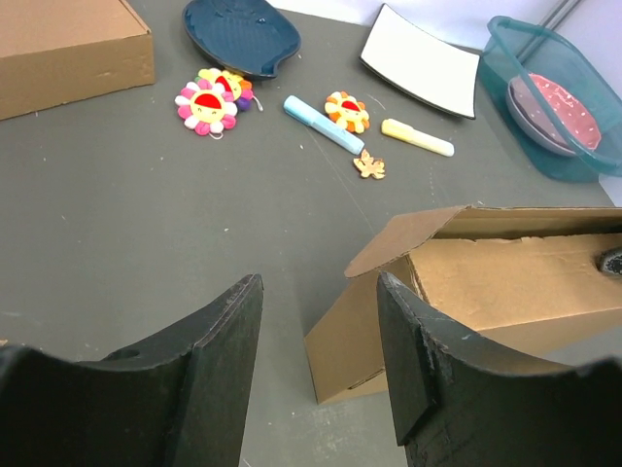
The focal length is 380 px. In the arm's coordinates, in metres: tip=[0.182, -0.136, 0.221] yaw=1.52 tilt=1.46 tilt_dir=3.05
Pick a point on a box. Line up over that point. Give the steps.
Box: at (512, 272)
Where the gripper would land: (232, 387)
Error right in the picture ≈ 0.138 m
Error up in the picture ≈ 0.044 m
Picture right, in the arm's axes = (cos(yaw), sin(yaw)) = (cos(1.52), sin(1.52)) = (0.051, 0.999)
Picture up, in the arm's axes = (-sin(yaw), cos(yaw)) = (-0.999, 0.051)
Move = error right × picture right + error up × picture up = 0.138 × (0.051, 0.999) + 0.044 × (-0.999, 0.051) = (-0.037, 0.140) m
New position = tip + move = (0.182, -0.136) + (-0.037, 0.140) = (0.145, 0.004) m
Distance to move = √((-0.037)² + 0.140²) = 0.145 m
Lined up to begin with (within 0.02 m)? 0.145 ≥ 0.02, so no
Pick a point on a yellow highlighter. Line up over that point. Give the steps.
Yellow highlighter: at (394, 128)
Where the gripper would land: (232, 387)
Error right in the picture ≈ 0.180 m
Error up in the picture ≈ 0.360 m
Picture right, in the arm's axes = (cos(yaw), sin(yaw)) = (cos(1.52), sin(1.52)) = (0.051, 0.999)
Picture up, in the arm's axes = (-sin(yaw), cos(yaw)) = (-0.999, 0.051)
Move = error right × picture right + error up × picture up = 0.180 × (0.051, 0.999) + 0.360 × (-0.999, 0.051) = (-0.350, 0.198) m
New position = tip + move = (0.182, -0.136) + (-0.350, 0.198) = (-0.168, 0.062) m
Distance to move = √((-0.350)² + 0.198²) = 0.402 m
Lined up to begin with (within 0.02 m)? 0.402 ≥ 0.02, so no
